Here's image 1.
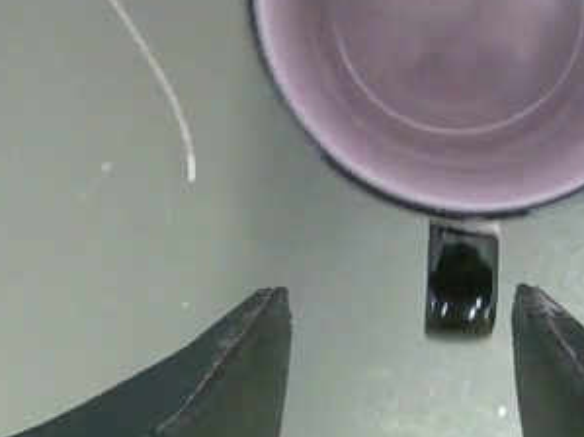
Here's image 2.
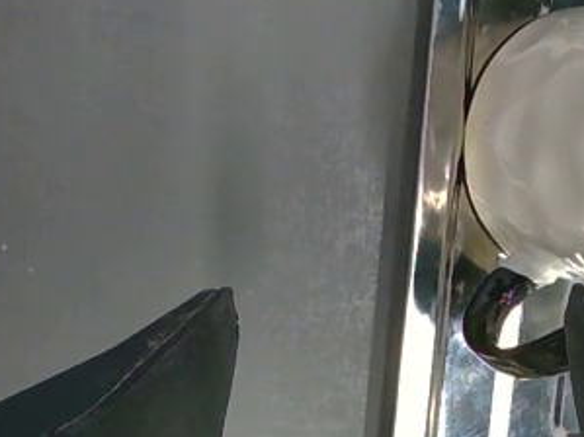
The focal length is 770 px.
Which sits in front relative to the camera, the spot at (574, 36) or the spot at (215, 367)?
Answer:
spot at (215, 367)
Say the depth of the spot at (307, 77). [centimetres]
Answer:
22.2
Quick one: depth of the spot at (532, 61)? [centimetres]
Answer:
20.9
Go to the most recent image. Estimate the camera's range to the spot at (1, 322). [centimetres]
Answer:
21.2
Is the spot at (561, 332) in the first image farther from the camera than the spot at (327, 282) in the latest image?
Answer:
Nope
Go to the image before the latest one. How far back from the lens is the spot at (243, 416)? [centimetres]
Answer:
11.1
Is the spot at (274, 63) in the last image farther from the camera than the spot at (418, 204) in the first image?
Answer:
Yep
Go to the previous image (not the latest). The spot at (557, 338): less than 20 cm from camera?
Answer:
Yep
